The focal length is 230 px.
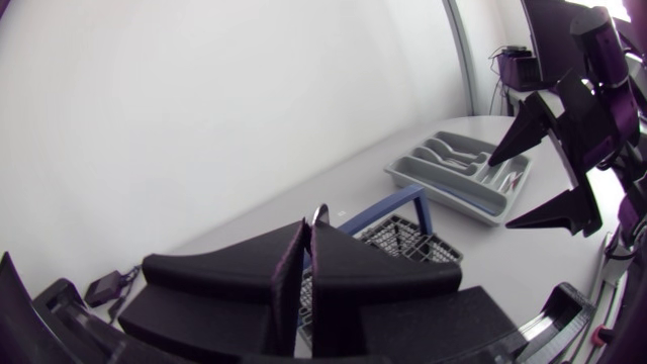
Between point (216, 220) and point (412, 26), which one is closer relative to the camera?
point (216, 220)

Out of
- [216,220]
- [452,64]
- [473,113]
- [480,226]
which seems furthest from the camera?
[452,64]

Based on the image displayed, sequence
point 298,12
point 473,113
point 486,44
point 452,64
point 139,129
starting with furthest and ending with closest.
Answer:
point 486,44, point 452,64, point 473,113, point 298,12, point 139,129

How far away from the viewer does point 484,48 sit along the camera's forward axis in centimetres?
111.7

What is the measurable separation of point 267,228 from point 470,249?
0.543 meters

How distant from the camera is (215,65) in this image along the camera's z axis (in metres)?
0.630

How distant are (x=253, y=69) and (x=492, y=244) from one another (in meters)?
0.796

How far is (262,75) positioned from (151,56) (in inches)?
15.33

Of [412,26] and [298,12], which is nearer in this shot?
[298,12]

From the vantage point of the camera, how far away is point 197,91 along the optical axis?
63.1 cm

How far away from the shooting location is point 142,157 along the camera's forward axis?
60.4 centimetres

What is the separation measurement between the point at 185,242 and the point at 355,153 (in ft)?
2.475

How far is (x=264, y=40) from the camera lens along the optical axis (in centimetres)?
66.6

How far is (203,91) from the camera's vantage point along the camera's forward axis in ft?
2.094

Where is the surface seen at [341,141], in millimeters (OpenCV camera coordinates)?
(104, -91, 872)

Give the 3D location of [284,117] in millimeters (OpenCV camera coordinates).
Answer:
(-100, -160, 766)

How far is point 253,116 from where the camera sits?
0.724 m

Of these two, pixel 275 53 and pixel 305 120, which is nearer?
pixel 275 53

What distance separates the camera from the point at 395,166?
62.4cm

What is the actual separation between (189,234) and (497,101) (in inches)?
72.33

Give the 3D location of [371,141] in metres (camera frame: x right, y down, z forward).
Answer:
(0.239, -0.099, 0.929)

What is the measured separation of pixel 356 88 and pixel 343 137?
19.7cm

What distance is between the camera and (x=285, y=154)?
2.630 ft
